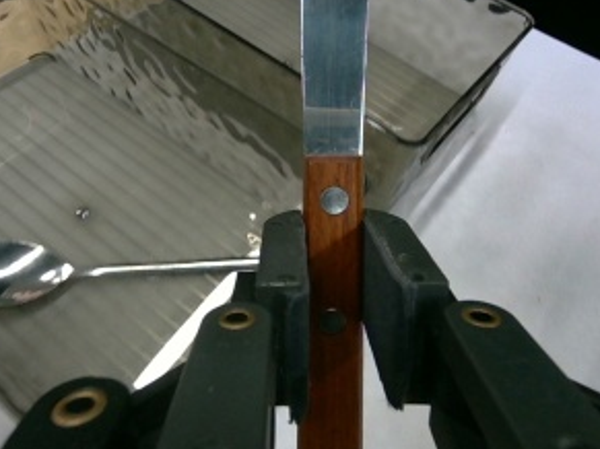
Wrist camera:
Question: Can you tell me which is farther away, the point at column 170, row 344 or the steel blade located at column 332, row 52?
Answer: point at column 170, row 344

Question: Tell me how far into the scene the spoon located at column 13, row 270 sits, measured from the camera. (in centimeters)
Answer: 21.7

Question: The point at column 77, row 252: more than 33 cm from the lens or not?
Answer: No

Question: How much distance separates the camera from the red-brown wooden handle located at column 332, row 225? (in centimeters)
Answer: 9.1

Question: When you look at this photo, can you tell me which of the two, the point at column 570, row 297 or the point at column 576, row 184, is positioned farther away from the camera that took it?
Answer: point at column 576, row 184

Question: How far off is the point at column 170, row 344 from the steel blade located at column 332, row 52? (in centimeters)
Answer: 18.4

